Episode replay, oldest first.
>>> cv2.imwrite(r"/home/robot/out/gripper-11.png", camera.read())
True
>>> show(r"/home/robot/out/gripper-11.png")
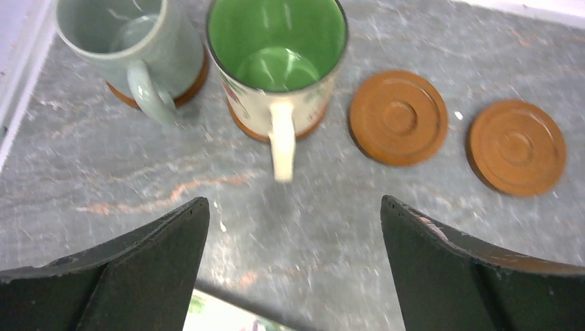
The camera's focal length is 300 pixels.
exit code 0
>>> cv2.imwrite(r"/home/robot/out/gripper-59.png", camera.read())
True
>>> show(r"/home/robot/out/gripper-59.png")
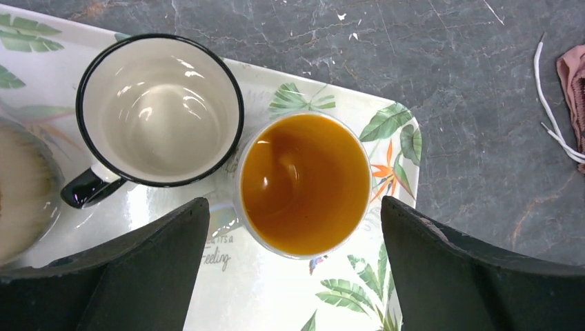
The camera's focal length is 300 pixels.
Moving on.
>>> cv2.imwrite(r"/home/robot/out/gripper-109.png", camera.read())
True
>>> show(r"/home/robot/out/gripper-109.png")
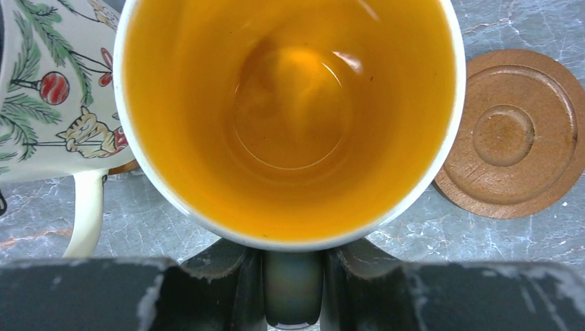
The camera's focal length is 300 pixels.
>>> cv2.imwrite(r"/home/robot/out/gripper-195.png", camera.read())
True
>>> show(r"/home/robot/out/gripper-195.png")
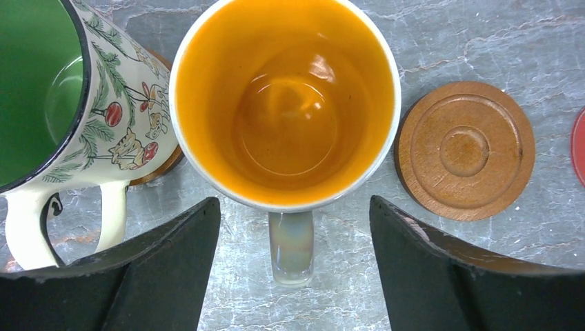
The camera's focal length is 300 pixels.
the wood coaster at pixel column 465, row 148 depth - 236 mm
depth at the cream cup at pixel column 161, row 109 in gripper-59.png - 256 mm
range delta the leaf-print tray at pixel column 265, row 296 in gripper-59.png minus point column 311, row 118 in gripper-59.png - 112 mm
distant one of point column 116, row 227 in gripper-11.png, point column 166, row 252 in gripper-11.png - Point column 116, row 227 in gripper-11.png
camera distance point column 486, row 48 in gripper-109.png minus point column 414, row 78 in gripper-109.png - 99 mm
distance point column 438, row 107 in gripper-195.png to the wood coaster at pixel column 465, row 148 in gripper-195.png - 39 mm
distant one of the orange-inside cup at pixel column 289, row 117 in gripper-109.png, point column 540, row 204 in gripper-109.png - Point column 540, row 204 in gripper-109.png
